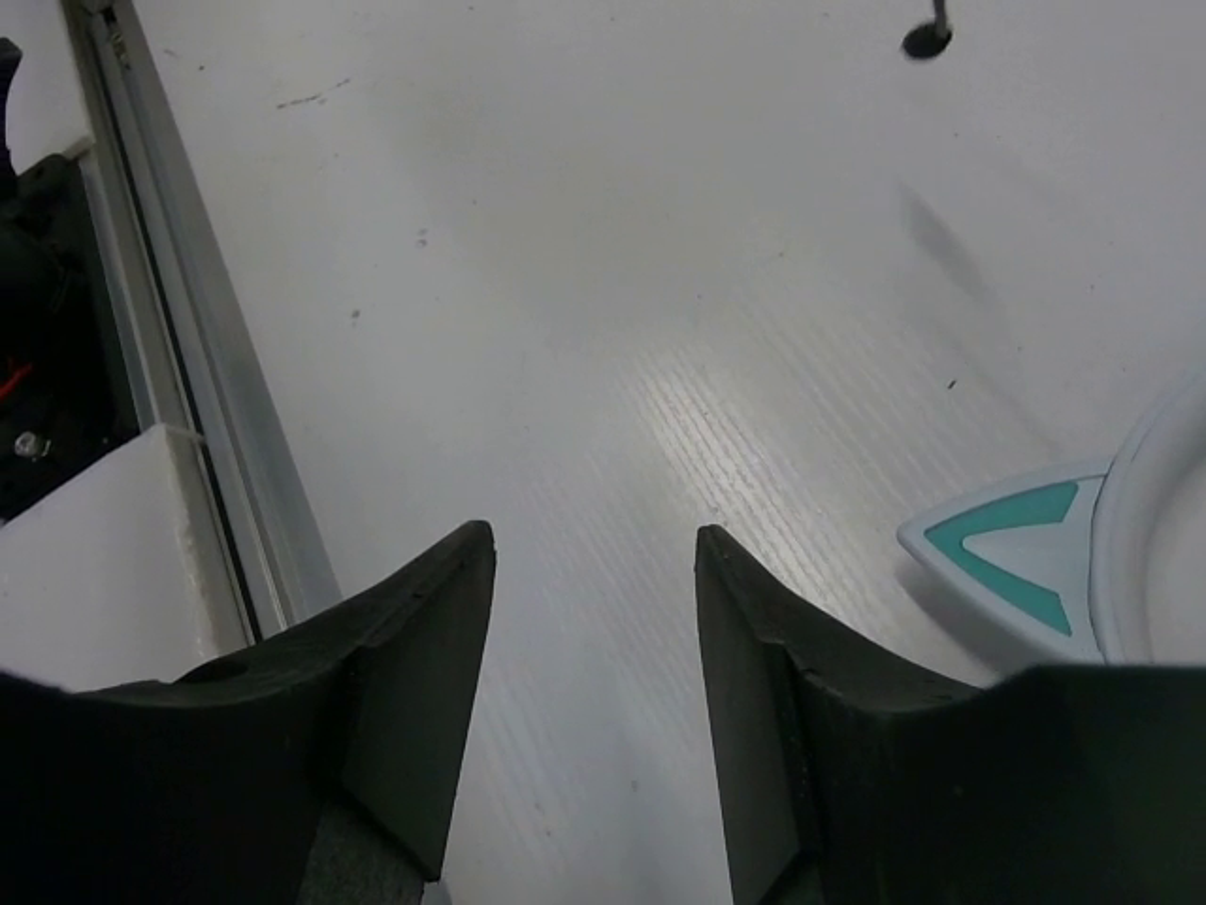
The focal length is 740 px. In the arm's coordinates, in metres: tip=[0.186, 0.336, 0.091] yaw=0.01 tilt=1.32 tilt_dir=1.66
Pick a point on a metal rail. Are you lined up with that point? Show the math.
Metal rail: pixel (168, 321)
Going straight down, the gripper lands at: (671, 615)
Gap right in the picture ≈ -0.234 m
Gap up in the picture ≈ 0.147 m
Picture right, in the arm's axes = (cos(yaw), sin(yaw)) = (cos(0.01), sin(0.01)) = (1.000, 0.010)
Picture up, in the arm's axes = (-sin(yaw), cos(yaw)) = (-0.010, 1.000)
Move = gap right · picture right + gap up · picture up = -0.234 · (1.000, 0.010) + 0.147 · (-0.010, 1.000) = (-0.235, 0.145) m
New position = tip + move = (0.186, 0.336) + (-0.235, 0.145) = (-0.049, 0.481) m
Length of the move = √((-0.235)² + 0.145²) = 0.276 m
Lined up (within 0.02 m)? 0.276 ≥ 0.02, so no
